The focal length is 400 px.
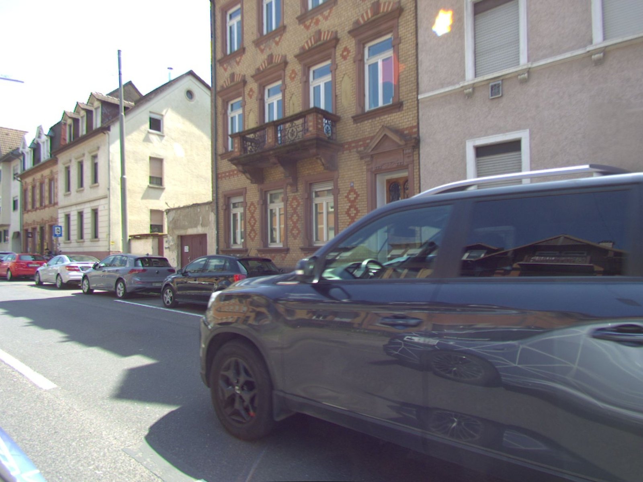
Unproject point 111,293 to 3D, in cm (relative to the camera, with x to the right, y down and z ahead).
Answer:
(-679, 163, 1288)

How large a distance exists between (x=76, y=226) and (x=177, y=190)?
698 cm

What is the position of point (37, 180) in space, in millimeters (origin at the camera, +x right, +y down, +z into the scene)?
(-22521, -4622, 31475)

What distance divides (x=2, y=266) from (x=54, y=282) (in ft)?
23.5

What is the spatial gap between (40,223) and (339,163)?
2938 centimetres

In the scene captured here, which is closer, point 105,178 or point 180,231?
point 180,231

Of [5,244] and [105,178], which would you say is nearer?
[105,178]

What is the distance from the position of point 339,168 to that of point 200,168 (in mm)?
18169

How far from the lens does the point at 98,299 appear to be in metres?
13.1

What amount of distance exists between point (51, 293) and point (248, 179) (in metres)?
8.63

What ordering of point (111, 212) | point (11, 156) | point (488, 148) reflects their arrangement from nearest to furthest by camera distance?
1. point (488, 148)
2. point (111, 212)
3. point (11, 156)

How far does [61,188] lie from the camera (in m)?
28.0

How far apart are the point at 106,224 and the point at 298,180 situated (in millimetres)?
15490

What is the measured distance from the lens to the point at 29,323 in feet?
27.2

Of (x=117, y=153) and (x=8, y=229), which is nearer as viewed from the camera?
(x=117, y=153)

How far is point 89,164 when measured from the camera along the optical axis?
2481 cm

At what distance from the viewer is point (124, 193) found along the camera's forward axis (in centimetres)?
2063

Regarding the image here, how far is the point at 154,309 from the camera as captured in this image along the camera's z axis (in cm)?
1076

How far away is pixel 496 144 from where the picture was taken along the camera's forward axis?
9130mm

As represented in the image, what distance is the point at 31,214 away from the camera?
3241cm

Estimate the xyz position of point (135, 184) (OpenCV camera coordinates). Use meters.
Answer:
(-11.25, -3.31, 24.04)

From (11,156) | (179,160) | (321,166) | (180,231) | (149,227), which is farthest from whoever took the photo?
(11,156)

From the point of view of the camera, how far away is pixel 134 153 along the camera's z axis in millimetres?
23958
